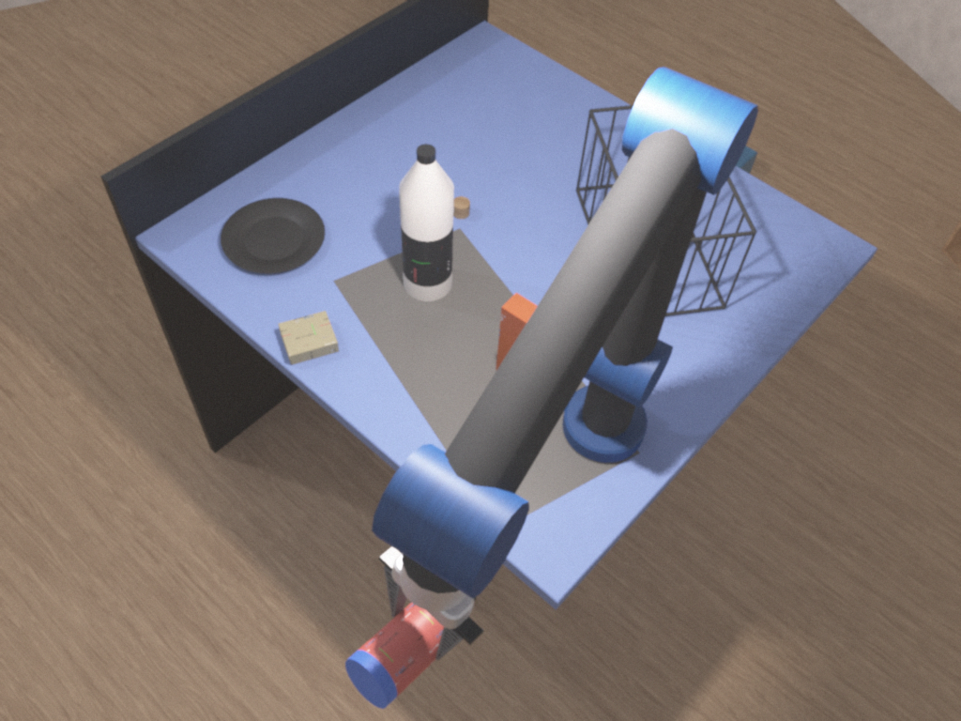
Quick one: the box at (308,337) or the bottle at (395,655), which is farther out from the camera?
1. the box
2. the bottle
1. the box
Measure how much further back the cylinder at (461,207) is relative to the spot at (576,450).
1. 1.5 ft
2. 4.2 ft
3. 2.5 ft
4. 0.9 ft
4. 0.9 ft
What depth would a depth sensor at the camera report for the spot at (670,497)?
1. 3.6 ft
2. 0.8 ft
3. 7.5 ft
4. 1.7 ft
3. 7.5 ft
